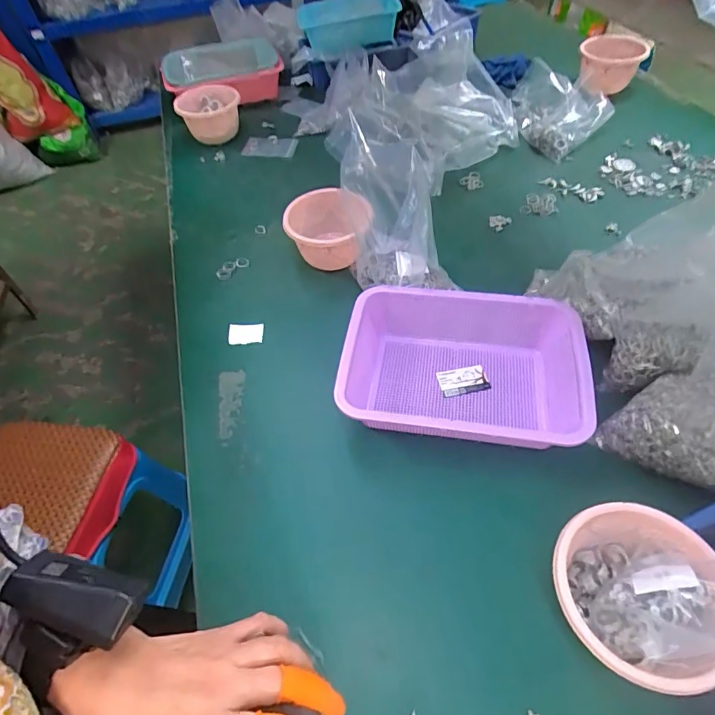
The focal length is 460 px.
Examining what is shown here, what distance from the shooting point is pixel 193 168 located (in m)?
1.073

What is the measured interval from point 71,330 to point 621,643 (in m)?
1.937

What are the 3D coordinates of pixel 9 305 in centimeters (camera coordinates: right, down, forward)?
(-136.6, -20.3, 180.4)

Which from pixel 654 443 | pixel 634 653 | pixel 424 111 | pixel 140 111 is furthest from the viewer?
pixel 140 111

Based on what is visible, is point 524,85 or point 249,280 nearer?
point 249,280

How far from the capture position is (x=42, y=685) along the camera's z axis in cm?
26.1

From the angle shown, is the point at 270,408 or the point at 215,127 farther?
the point at 215,127

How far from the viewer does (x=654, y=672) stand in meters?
0.374

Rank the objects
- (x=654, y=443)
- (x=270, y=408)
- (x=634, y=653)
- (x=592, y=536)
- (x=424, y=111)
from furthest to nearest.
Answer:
(x=424, y=111)
(x=270, y=408)
(x=654, y=443)
(x=592, y=536)
(x=634, y=653)

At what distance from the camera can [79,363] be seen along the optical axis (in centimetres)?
167.1

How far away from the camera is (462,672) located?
497mm

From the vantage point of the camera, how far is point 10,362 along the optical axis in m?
1.744

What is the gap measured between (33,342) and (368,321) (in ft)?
5.603

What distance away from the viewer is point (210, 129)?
3.524 feet

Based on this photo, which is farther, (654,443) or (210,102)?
(210,102)

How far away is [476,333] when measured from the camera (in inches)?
26.41

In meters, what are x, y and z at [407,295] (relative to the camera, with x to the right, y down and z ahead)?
(0.071, -0.089, 0.656)

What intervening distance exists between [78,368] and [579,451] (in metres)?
1.692

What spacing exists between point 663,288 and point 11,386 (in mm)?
1903

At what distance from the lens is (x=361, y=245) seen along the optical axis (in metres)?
0.749

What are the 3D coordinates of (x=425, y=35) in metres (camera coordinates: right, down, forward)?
(0.177, -0.840, 1.198)

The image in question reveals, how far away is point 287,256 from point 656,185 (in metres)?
0.721

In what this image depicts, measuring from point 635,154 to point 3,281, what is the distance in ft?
6.712
